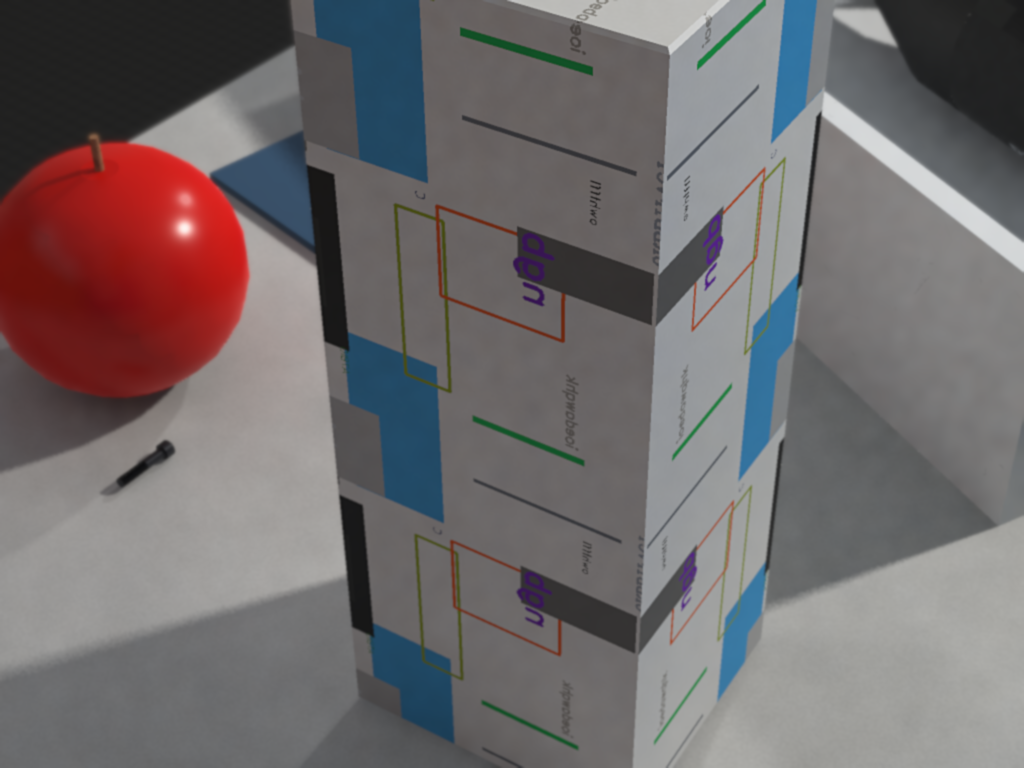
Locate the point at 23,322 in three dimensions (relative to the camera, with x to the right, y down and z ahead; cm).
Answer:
(-12.8, -1.6, 47.4)

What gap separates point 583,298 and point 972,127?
33.8 centimetres

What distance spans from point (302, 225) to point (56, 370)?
112mm

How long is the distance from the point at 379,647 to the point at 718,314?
125 millimetres

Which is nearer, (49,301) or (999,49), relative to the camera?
(49,301)

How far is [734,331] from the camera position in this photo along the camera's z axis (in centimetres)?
34.1

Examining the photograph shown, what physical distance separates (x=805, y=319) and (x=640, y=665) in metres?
0.185

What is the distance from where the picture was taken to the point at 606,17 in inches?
10.97

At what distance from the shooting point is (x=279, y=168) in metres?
0.592

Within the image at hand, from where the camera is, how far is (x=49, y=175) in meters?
0.480

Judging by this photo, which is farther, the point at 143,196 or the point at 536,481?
the point at 143,196

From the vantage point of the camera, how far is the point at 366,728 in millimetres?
417

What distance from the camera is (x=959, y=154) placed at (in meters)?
0.595

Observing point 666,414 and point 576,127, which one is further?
point 666,414

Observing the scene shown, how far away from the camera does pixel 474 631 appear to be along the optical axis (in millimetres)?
383

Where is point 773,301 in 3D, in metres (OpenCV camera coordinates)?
(0.051, -0.016, 0.355)

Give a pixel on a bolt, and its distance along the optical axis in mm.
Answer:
(147, 462), 483 mm

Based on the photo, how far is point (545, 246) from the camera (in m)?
0.308
